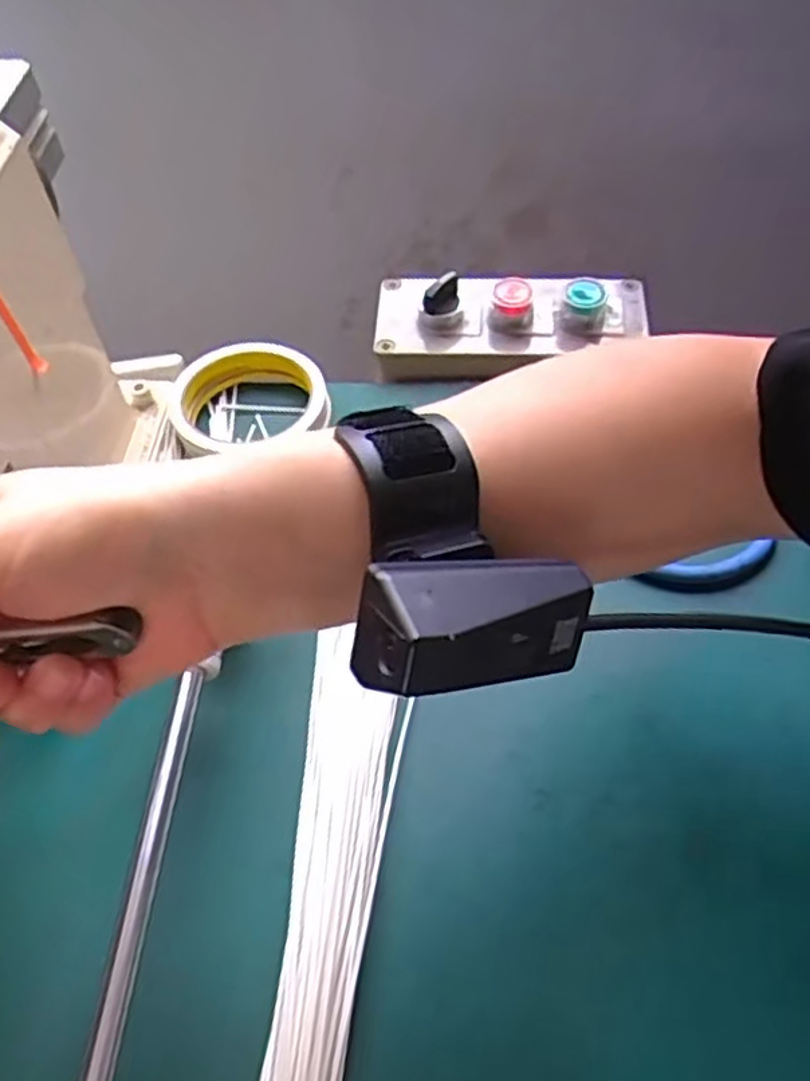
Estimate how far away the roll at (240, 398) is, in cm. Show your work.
Edges: (169, 413), (324, 377)
Physical size ≈ 9.6 cm
Size in pixels = √((324 - 169)² + (413 - 377)²) = 159 px
Focal length ≈ 830 px
Depth = focal length · physical size / size in pixels = 830 · 9.6 / 159 = 50.1 cm
